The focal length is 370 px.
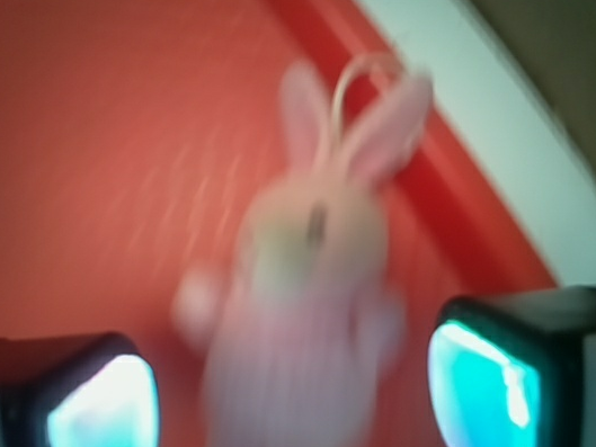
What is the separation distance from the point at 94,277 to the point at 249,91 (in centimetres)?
7.2

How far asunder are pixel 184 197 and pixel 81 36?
0.208ft

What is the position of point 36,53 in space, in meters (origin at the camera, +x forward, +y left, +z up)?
(0.111, 0.084, 0.055)

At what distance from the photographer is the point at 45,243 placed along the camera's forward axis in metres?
0.11

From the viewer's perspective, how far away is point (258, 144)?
4.42 inches

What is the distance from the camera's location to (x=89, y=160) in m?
0.11

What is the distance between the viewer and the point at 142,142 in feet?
0.36

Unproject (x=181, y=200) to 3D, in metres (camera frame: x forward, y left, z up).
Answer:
(0.110, 0.034, 0.007)

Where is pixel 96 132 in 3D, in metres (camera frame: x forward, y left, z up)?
(0.110, 0.061, 0.028)

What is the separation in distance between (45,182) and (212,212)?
0.169 ft

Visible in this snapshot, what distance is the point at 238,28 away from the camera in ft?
0.38

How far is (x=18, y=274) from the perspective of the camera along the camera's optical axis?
0.10 m

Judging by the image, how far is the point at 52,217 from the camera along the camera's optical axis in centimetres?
10.7

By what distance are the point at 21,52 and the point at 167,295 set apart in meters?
0.09

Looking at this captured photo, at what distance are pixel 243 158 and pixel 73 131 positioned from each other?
5.3 centimetres

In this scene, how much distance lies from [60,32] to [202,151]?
63 mm

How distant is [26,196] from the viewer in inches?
4.20

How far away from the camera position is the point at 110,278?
106 millimetres
